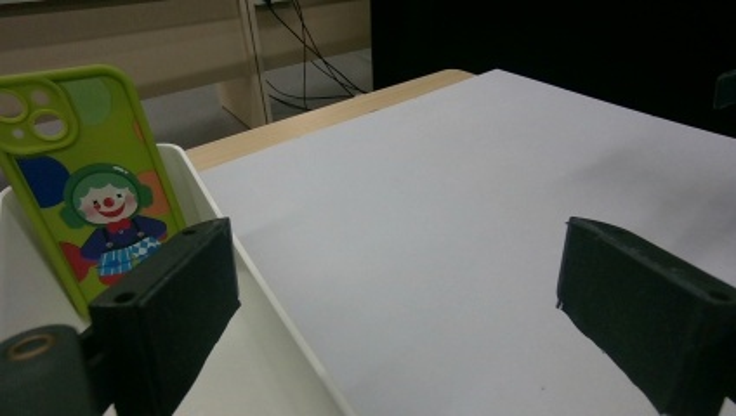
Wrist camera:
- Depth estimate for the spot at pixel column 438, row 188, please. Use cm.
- Its depth is about 37.9cm.
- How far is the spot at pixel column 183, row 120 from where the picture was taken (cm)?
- 207.9cm.
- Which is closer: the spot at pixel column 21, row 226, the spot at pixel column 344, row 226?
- The spot at pixel column 21, row 226 is nearer the lens.
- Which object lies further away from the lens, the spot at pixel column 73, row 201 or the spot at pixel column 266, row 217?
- I'd go with the spot at pixel column 266, row 217.
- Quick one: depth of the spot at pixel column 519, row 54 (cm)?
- Maybe 121.8cm.
